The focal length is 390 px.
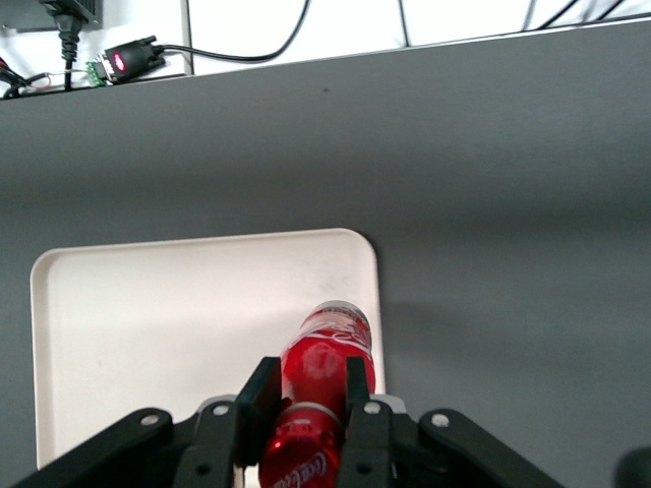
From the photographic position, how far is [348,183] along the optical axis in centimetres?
40.6

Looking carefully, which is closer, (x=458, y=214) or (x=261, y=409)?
(x=261, y=409)

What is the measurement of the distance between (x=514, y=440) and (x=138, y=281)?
423 mm

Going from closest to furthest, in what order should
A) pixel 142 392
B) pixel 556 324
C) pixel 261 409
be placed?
pixel 261 409, pixel 556 324, pixel 142 392

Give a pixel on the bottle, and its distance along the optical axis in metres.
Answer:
[323, 379], 0.163 metres

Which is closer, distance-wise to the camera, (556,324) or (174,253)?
(556,324)

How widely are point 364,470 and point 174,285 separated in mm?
389

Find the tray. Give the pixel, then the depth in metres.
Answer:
(154, 325), 0.425 metres

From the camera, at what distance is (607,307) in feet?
1.238

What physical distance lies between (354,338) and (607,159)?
1.112 feet

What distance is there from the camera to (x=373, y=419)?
0.103 metres

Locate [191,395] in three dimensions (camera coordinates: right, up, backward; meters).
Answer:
(-0.149, -0.163, -0.418)

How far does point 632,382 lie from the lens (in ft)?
1.224

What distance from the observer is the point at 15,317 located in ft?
1.454

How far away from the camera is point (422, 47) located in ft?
1.315

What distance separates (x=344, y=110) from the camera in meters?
0.408

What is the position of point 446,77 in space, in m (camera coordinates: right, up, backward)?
(0.118, 0.170, -0.398)

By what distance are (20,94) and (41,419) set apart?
14.76 inches

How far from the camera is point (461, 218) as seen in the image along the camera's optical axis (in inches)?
15.49
